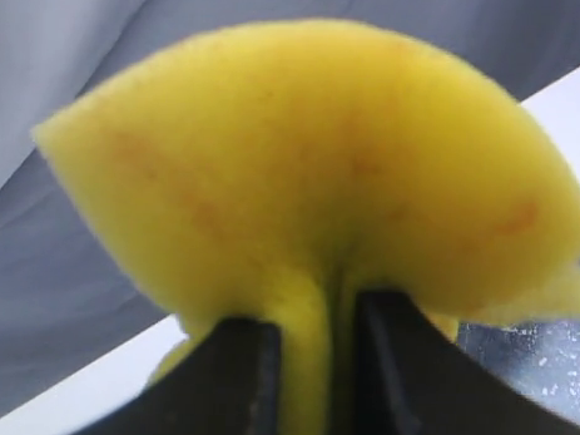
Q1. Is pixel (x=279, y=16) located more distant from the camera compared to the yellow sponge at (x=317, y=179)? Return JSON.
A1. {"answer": true}

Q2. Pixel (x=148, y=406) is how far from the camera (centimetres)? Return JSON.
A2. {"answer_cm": 7.2}

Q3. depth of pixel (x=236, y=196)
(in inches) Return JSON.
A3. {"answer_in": 3.9}

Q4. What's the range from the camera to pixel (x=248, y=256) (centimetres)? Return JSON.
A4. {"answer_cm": 10.3}

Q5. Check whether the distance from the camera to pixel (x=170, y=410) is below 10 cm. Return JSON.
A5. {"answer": true}

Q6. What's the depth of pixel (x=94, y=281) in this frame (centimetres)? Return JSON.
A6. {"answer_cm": 101.2}

